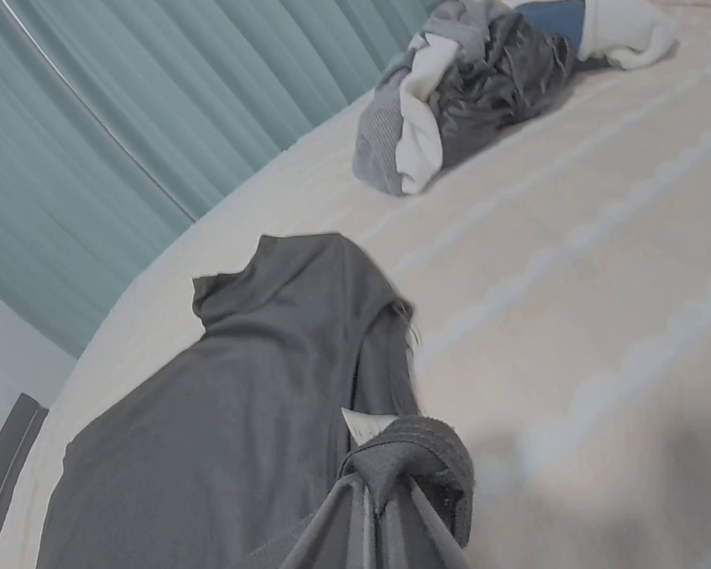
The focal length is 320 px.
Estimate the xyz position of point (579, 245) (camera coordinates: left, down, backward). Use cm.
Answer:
(-12.3, -2.4, -15.5)

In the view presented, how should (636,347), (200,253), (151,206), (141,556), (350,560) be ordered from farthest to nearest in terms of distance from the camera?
(151,206)
(200,253)
(141,556)
(636,347)
(350,560)

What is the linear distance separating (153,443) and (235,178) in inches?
59.62

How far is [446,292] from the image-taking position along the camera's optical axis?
0.627ft

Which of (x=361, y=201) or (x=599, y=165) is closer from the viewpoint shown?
(x=599, y=165)

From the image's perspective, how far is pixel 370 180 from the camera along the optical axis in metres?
0.348

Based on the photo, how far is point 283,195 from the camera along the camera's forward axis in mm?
607

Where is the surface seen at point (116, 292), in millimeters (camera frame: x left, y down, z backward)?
(1545, 30, -1805)

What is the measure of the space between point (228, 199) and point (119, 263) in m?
1.113

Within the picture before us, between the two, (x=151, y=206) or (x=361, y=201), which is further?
(x=151, y=206)

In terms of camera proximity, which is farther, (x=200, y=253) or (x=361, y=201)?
(x=200, y=253)

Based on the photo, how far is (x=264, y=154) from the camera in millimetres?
1499

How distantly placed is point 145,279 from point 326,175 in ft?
3.257

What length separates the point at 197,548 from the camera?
150 mm

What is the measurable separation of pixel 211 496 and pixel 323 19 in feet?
5.486

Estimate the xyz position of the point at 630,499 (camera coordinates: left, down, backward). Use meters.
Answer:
(-0.091, 0.069, -0.071)

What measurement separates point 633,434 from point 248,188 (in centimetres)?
108.4

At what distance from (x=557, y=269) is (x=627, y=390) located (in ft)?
0.248

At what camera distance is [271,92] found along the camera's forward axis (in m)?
1.351

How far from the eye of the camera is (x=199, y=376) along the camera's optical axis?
28.8cm

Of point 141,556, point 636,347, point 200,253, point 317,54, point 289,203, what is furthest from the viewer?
point 317,54

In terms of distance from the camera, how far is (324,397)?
0.181m

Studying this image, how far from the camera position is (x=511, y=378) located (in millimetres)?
131
